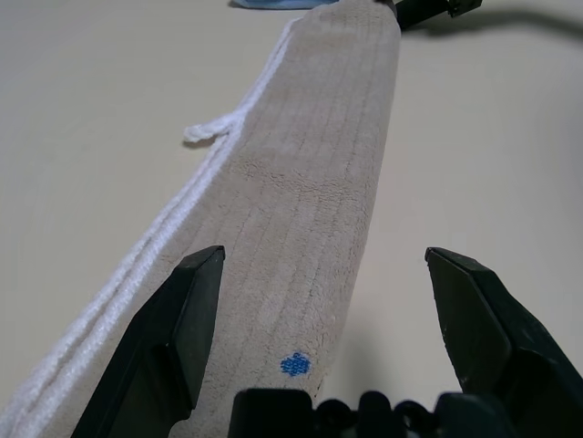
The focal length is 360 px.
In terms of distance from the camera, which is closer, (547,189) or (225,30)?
(547,189)

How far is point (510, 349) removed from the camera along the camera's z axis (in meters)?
0.07

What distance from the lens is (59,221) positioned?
22.5 centimetres

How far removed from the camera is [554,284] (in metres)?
0.19

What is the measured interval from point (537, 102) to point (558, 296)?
0.627 ft

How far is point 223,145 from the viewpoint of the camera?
0.26 metres

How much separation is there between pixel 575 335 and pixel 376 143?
161 millimetres

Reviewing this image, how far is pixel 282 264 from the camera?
0.19 m

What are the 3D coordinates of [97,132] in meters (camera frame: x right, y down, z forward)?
(-0.153, -0.072, 0.282)

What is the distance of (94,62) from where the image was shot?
356mm

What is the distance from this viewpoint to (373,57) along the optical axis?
1.122ft

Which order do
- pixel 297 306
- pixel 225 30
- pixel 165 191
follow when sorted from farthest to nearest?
pixel 225 30, pixel 165 191, pixel 297 306

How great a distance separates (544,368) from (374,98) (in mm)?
268

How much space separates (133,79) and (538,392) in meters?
0.37

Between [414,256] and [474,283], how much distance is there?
0.12m

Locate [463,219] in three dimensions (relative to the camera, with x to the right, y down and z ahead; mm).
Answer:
(105, -3, 219)

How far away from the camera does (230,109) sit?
0.30 metres

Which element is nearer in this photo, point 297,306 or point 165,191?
point 297,306

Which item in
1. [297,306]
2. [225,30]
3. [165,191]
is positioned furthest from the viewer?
[225,30]

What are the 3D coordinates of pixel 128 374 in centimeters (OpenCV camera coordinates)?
(-3.1, 2.9, 6.8)

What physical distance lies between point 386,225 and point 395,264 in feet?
0.09

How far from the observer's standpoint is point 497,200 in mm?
229

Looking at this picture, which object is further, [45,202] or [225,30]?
[225,30]
